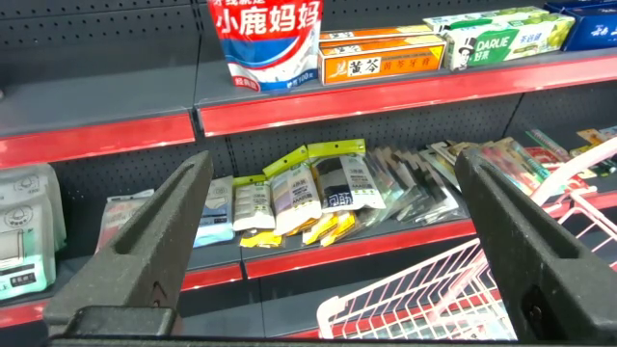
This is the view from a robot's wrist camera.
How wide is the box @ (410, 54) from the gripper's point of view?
The box @ (410, 54): about 4.6 cm.
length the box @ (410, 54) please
I'd put the box @ (410, 54) at 18.9 cm.
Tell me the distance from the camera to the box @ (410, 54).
It's about 45.9 cm away.
